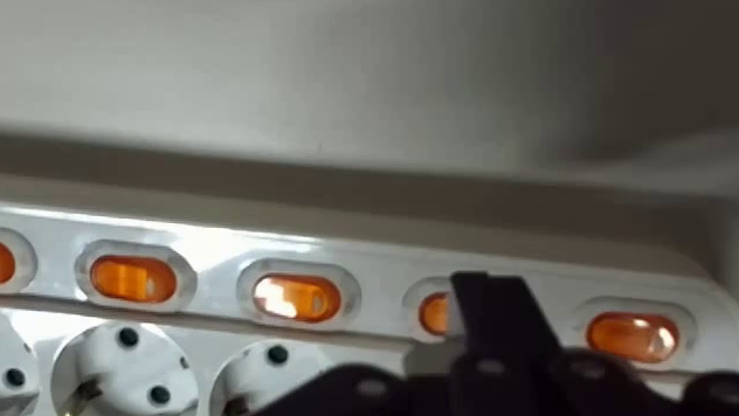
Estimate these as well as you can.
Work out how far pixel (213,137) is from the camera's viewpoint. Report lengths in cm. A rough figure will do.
24 centimetres
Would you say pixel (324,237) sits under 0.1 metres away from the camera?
no
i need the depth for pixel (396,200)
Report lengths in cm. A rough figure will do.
24 centimetres
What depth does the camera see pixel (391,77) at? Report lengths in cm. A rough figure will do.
24 centimetres
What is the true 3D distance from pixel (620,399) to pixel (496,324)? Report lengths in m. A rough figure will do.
0.03 metres
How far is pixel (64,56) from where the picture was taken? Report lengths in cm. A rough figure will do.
24 centimetres
